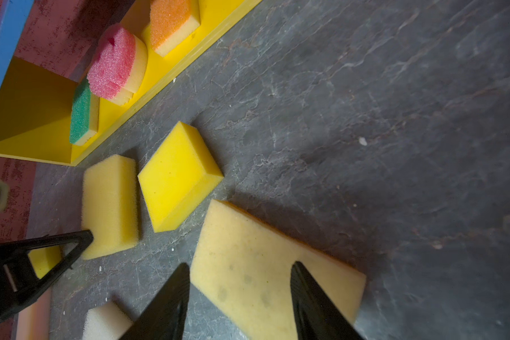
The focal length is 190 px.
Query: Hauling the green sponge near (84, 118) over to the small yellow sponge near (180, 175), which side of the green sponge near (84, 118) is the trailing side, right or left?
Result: left
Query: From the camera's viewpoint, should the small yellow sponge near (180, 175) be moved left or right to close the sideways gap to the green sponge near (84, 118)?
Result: left
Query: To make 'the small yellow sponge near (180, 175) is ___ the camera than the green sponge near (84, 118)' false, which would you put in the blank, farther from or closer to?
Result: farther from
